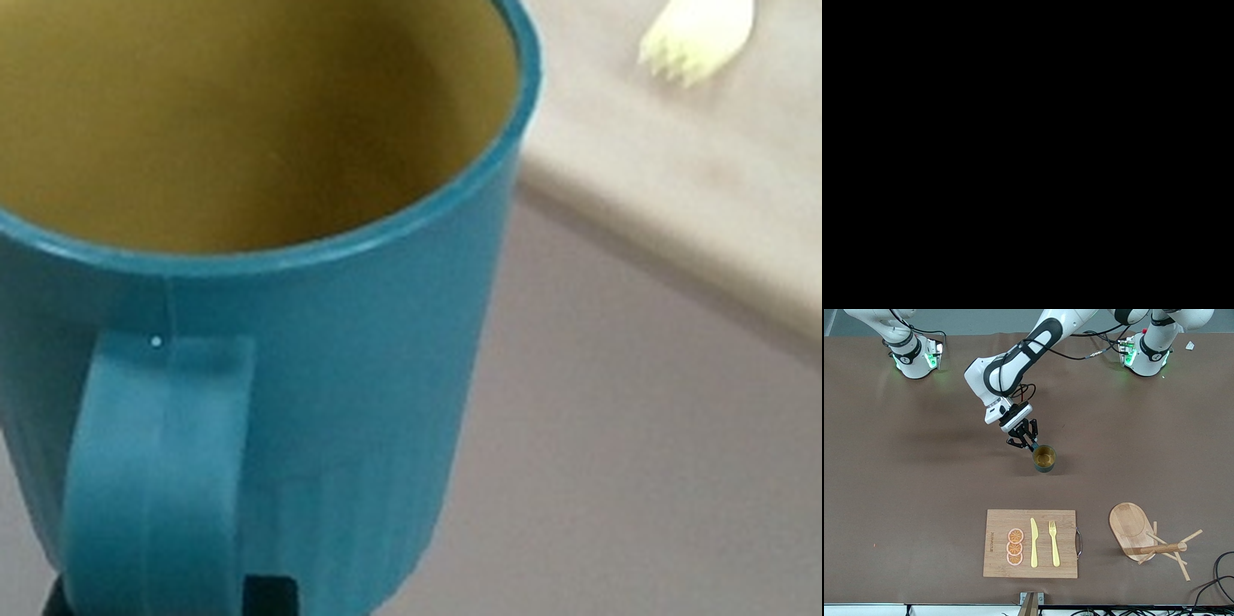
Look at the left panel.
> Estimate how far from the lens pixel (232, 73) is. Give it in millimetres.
That's 185 millimetres.
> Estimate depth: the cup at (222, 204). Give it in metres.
The depth is 0.197 metres.
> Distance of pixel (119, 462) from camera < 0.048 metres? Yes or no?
no
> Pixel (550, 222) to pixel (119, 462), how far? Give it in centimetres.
They're about 26.1 centimetres apart.
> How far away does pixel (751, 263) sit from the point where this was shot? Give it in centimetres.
It's about 33.6 centimetres away.
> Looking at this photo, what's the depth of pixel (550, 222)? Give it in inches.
Its depth is about 14.4 inches.
